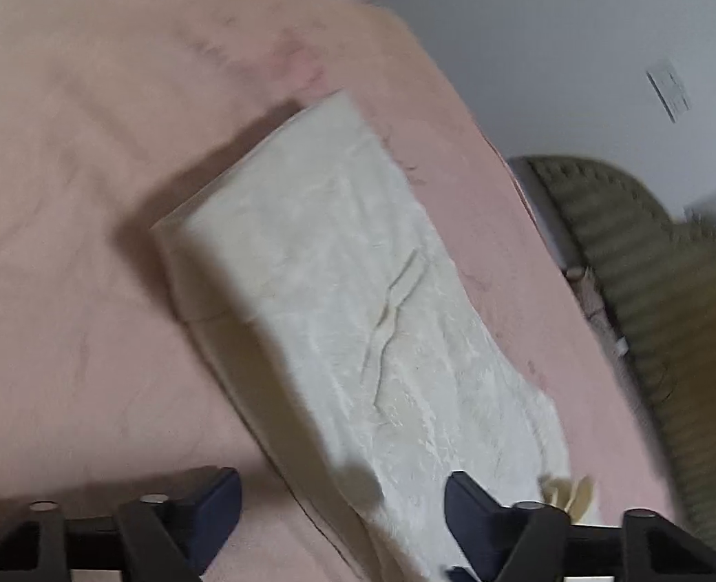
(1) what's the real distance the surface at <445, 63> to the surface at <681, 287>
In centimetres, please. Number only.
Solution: 103.5
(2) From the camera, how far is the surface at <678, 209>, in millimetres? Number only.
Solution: 1388
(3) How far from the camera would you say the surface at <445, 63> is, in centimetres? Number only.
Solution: 147.1
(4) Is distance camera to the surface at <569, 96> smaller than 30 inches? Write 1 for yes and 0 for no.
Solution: 0
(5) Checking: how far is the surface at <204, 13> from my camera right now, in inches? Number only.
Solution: 11.3
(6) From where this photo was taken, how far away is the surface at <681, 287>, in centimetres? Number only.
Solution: 142.5
